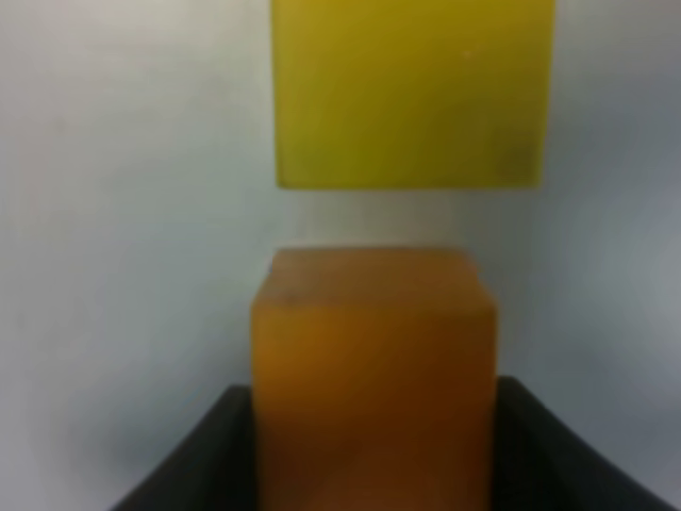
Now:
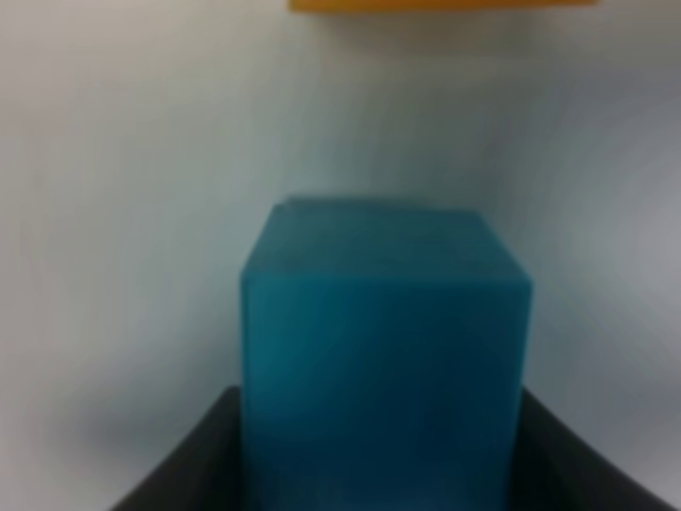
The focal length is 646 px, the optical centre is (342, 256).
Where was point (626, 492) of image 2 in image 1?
on the gripper
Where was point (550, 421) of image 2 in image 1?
on the gripper
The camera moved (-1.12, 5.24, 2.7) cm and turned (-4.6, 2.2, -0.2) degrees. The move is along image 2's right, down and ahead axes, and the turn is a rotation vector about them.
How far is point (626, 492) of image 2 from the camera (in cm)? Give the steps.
Same point in image 1: it moves with the camera, so can't triangulate
Depth ≈ 9.1 cm
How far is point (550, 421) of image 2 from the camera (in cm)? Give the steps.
Same point in image 1: it moves with the camera, so can't triangulate
Depth ≈ 11.5 cm
